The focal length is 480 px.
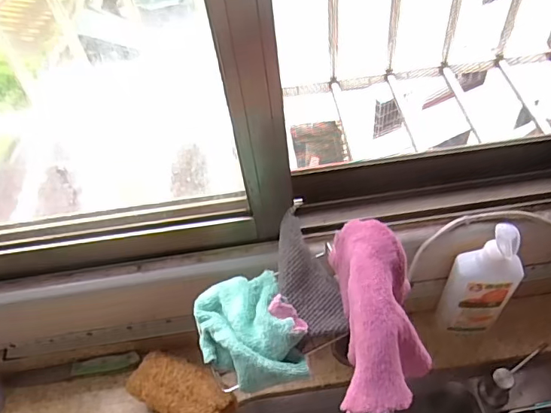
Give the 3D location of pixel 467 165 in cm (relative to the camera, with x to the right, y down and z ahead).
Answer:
(34.9, -7.5, 85.7)

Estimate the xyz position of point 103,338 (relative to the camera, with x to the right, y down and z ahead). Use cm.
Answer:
(-25.3, 19.5, 71.7)

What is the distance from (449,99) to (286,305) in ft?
1.897

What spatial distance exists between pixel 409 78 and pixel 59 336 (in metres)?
0.743

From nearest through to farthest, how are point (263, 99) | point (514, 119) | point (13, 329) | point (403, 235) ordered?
1. point (263, 99)
2. point (403, 235)
3. point (13, 329)
4. point (514, 119)

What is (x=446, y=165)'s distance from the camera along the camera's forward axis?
0.877 metres

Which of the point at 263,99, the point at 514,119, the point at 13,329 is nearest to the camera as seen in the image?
the point at 263,99

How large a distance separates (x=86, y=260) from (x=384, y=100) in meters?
0.589

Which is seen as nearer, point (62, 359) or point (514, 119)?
point (62, 359)

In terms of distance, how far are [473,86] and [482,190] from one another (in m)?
0.200

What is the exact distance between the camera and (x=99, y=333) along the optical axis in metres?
0.715

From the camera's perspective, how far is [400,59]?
91.4 centimetres

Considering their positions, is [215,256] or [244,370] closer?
[244,370]

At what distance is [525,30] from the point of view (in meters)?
0.965

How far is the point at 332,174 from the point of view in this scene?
0.919 metres

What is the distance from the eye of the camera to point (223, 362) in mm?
519

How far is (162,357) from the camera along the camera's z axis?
0.668m

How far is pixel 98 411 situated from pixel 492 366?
1.894 ft

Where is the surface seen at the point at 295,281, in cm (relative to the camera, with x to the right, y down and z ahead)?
(2.2, 8.0, 51.0)

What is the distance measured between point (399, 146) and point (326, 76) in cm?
19.7

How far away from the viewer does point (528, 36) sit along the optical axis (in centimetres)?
96.1

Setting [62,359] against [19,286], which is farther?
[62,359]

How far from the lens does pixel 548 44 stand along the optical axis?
932mm
